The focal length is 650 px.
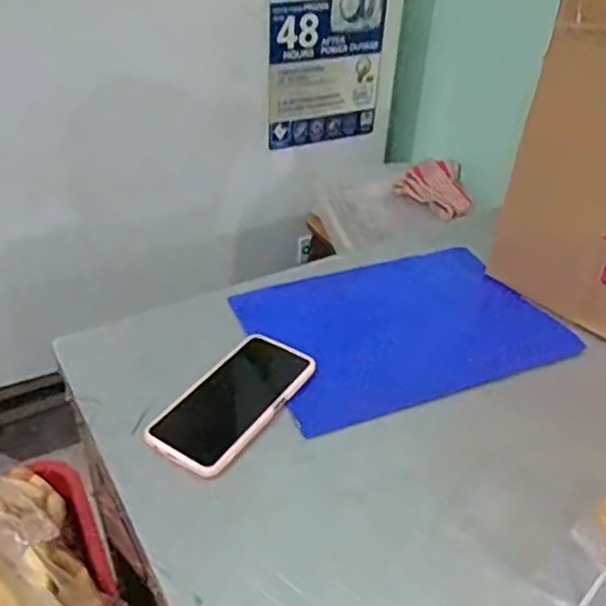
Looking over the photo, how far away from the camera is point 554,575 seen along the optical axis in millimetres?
495

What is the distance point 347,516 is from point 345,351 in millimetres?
186

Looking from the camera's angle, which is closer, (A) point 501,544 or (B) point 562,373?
(A) point 501,544

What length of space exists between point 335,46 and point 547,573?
948 mm

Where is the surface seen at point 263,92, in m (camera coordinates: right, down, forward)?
(-0.070, -0.372, 1.143)

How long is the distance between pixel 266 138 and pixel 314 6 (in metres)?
0.238

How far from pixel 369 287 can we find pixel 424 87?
28.94 inches

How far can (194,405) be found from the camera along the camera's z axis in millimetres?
608

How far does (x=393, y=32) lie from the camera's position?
1194mm

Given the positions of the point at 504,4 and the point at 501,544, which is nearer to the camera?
the point at 501,544

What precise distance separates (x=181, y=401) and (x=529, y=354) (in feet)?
1.207

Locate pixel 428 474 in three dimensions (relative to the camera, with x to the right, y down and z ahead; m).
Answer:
(0.110, 0.151, 0.570)

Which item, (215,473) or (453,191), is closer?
(215,473)

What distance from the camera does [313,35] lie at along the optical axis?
112.2 cm

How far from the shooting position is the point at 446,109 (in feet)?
4.357

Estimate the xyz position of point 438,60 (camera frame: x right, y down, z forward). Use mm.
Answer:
(271, -484, 1289)

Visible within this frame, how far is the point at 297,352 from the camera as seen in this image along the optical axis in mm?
665

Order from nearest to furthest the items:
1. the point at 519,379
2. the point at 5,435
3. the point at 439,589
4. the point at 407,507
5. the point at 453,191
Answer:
the point at 439,589 < the point at 407,507 < the point at 519,379 < the point at 453,191 < the point at 5,435

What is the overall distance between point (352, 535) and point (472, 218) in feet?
2.318

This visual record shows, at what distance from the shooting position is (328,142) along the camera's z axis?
1245mm

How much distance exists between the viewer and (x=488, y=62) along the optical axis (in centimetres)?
124.9

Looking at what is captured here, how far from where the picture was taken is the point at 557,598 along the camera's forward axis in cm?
48.1

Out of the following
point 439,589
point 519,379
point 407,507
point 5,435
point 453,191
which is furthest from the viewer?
point 5,435
